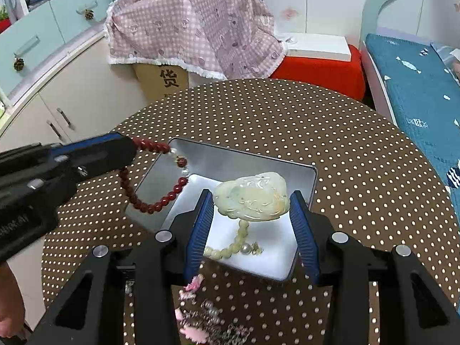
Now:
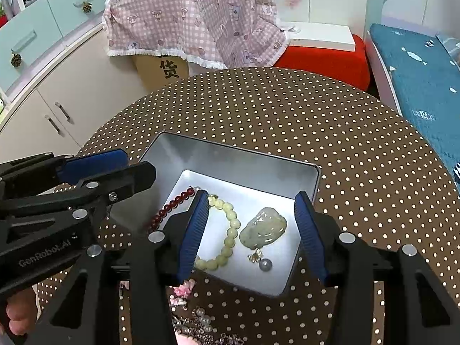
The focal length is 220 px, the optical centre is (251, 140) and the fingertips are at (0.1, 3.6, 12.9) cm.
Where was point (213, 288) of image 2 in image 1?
[220, 281]
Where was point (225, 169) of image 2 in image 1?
[229, 171]
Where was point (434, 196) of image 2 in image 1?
[423, 196]
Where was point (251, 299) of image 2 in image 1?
[256, 291]
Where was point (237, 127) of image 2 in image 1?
[241, 135]
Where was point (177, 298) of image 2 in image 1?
[186, 292]
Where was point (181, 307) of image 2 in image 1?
[190, 301]
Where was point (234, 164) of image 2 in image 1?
[237, 167]
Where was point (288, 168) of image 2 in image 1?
[290, 170]
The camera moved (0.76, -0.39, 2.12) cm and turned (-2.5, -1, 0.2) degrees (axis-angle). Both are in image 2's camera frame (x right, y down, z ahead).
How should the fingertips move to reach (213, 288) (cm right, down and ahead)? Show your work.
Match in image 1: (220, 281)
Lens distortion: too large to triangulate
Depth by eye ≈ 15.8 cm
Right of the camera ≈ -3.3 cm
Down from the camera ≈ 12.9 cm
From the fingertips = (right, down, depth) − fingertips = (-3.3, 12.9, 15.8) − (0.1, 3.6, 12.9) = (-3.4, 9.3, 2.9) cm
Between the fingers? no
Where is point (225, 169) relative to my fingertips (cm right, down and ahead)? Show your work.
Match in image 1: (229, 171)
Lens distortion: small
With the camera's turn undone = (229, 171) rotated by (2.5, 1, -0.2) degrees = (233, 161)
Shift in x = 233 − 225 = 8 px, too small to triangulate
Depth by eye ≈ 20.0 cm
Right of the camera = (x − centre x) × depth / focal length = (225 − 251) × 20.0 / 220 = -2.4 cm
Down from the camera = (y − centre y) × depth / focal length = (169 − 140) × 20.0 / 220 = 2.6 cm
From the fingertips = (right, down, depth) − fingertips = (-2.4, 2.6, 20.0) − (0.1, 3.6, 12.9) = (-2.5, -1.0, 7.1) cm
Between the fingers? no
